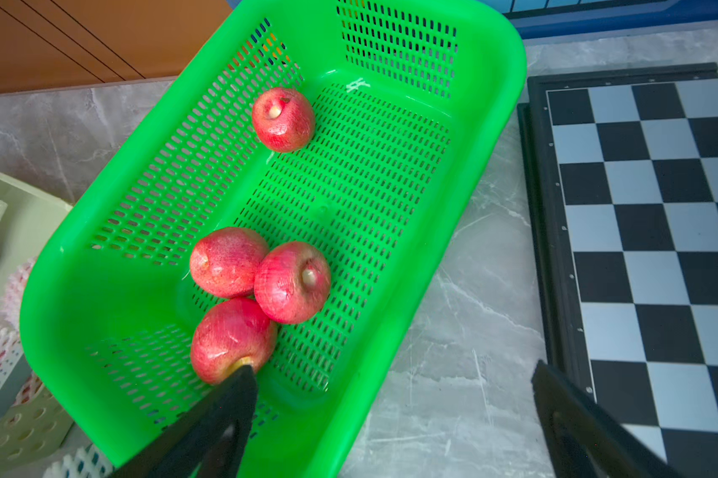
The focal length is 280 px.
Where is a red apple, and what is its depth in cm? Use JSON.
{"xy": [293, 277], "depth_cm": 21.9}
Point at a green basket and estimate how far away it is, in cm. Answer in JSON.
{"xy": [403, 59], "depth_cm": 29.5}
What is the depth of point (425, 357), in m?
0.247
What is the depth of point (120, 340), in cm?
22.3
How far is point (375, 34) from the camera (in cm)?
29.0
